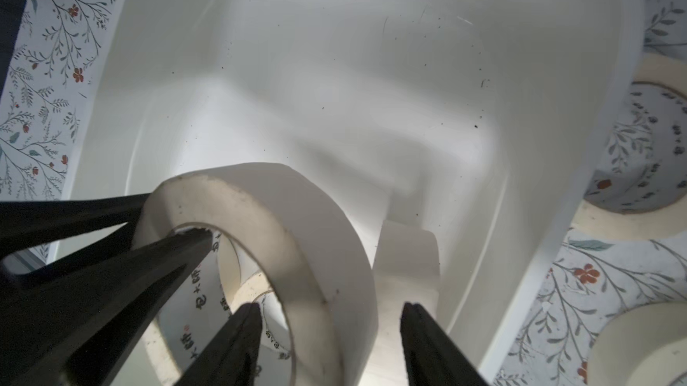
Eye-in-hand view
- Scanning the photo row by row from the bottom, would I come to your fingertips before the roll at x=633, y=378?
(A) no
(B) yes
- A
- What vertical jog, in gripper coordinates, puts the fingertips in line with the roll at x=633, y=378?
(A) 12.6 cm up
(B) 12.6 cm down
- B
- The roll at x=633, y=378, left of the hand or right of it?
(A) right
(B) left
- A
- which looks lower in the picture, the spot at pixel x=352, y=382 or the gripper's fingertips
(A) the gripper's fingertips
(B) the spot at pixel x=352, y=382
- B
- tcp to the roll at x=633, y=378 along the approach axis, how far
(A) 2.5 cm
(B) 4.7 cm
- B
